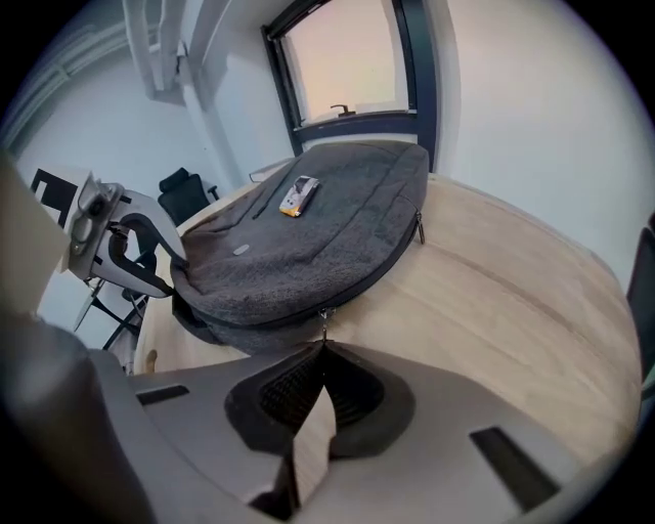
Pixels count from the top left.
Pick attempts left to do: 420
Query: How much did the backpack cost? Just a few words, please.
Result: Can't tell from the photo.
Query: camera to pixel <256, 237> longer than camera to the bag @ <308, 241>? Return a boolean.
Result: True
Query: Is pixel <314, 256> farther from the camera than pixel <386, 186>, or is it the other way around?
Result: Looks like pixel <386, 186>.
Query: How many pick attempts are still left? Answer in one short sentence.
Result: There are 420 pick attempts left.
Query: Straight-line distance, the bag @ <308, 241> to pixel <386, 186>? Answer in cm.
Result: I'd say 12.6 cm.
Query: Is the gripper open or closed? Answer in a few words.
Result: It looks open.
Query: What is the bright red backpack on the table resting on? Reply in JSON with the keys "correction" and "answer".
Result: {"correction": "The backpack is dark grey, not bright red.", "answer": "a light wooden table"}
